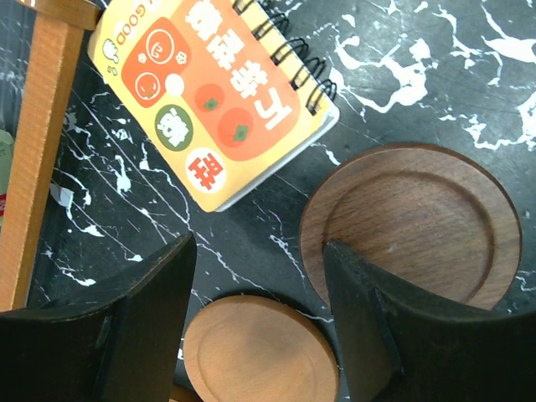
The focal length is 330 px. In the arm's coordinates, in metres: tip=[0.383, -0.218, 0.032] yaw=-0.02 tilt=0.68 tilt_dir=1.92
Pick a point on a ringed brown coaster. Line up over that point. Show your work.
Ringed brown coaster: pixel (415, 208)
Where the gripper would land: (268, 232)
Gap right in the image ≈ 0.065 m
Gap up in the image ≈ 0.020 m
Image right, in the arm's axes = (cos(yaw), sin(yaw)) = (cos(-0.02), sin(-0.02)) = (1.000, -0.020)
Image up, in the arm's axes = (-sin(yaw), cos(yaw)) = (0.020, 1.000)
Move = gap right * image right + gap up * image up = 0.065 * (1.000, -0.020) + 0.020 * (0.020, 1.000) = (0.065, 0.019) m
New position = tip + move = (0.383, -0.218) + (0.065, 0.019) = (0.448, -0.199) m
Distance to move = sqrt(0.065^2 + 0.019^2) = 0.068 m
Lined up before moving (within 0.02 m)? 0.068 >= 0.02, so no
